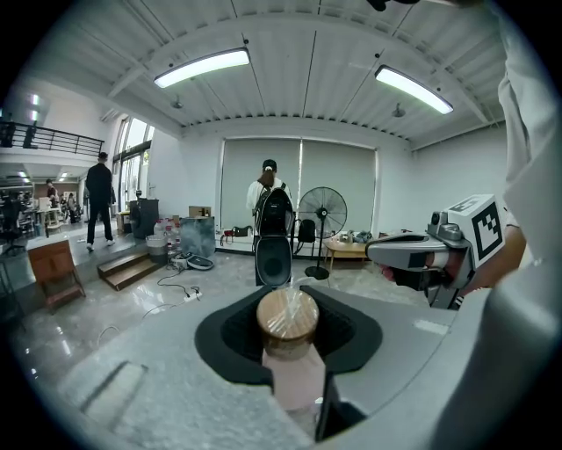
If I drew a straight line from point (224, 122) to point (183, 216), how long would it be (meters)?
Best guess: 2.25 meters.
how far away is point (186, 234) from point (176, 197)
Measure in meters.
Just about 1.13 meters.
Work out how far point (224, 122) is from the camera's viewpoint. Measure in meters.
About 2.25 meters.
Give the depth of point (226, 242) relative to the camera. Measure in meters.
The depth is 2.69 meters.
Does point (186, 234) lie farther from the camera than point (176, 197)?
no
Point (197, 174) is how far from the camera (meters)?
Depth: 2.49 meters.
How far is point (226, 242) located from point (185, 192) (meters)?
My estimate is 1.48 meters.
